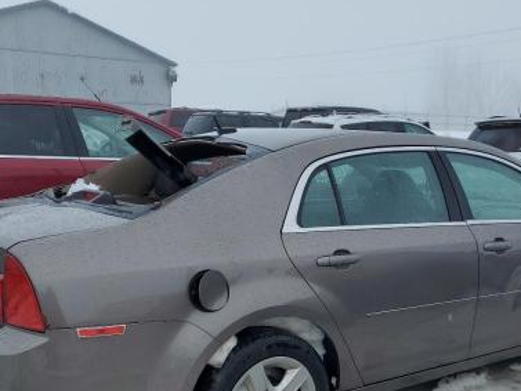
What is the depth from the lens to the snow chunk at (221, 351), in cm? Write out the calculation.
Opposite edges: (235, 336), (212, 366)
Real span parallel to the image plane ≈ 16.0 cm
Span in pixels = √((235 − 212)² + (366 − 336)²) = 38 px
Focal length ≈ 710 px
Depth = focal length × real span ÷ span in pixels = 710 × 16.0 ÷ 38 = 298.9 cm
